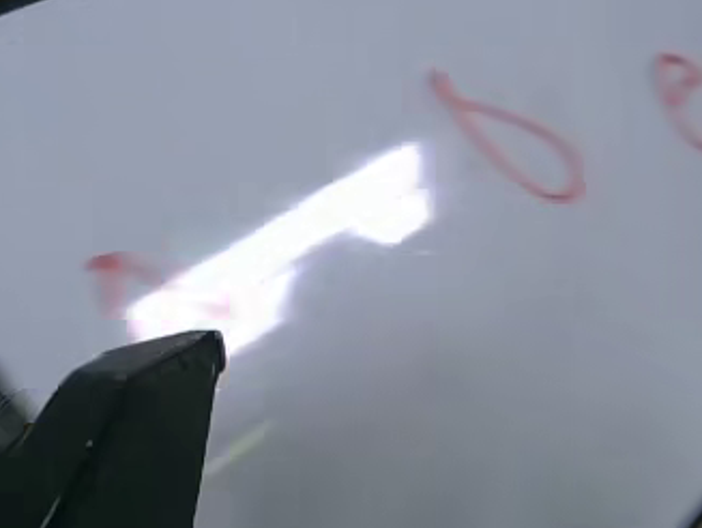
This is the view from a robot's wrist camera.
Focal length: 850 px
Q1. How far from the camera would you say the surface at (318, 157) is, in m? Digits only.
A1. 0.204

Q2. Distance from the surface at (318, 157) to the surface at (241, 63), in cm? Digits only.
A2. 2.8

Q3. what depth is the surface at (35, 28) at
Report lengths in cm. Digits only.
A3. 18.7

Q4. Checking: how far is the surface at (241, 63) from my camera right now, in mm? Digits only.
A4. 204

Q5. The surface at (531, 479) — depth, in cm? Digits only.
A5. 19.7

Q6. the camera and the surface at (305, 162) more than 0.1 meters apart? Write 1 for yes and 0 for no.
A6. 1

